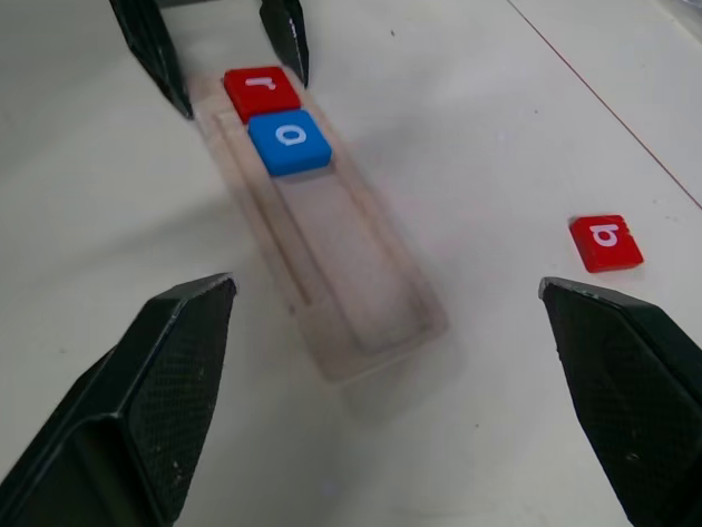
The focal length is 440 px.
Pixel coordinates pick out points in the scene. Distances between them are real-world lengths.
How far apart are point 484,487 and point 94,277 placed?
16.7cm

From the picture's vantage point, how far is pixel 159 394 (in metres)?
0.06

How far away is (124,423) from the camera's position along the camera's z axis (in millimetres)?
56

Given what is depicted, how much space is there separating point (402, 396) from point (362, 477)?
33 mm

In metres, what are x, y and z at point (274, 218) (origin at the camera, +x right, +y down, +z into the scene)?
(-0.033, -0.019, 0.189)

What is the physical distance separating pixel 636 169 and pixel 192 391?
28.5 centimetres

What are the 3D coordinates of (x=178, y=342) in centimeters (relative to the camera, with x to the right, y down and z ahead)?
(-2.8, 1.3, 7.0)

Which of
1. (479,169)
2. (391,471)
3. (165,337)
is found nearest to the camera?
(165,337)

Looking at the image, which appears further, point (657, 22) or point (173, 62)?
point (657, 22)

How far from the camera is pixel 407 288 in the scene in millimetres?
190

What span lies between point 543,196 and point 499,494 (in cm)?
14.9

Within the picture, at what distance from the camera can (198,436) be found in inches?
3.04

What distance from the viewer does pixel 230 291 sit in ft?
0.34

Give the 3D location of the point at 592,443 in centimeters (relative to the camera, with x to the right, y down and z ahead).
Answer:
(4.4, 3.3, 8.0)

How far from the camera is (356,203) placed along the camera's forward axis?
20.3cm

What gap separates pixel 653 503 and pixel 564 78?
0.29 m

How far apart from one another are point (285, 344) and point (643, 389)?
0.12 meters

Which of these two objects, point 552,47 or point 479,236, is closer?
point 479,236

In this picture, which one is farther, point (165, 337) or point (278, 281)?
point (278, 281)

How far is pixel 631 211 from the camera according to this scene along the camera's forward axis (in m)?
0.25

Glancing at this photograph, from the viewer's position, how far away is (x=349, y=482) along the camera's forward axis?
0.15 metres

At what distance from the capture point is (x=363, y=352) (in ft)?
0.57

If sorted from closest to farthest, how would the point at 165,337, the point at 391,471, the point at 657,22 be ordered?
the point at 165,337 < the point at 391,471 < the point at 657,22
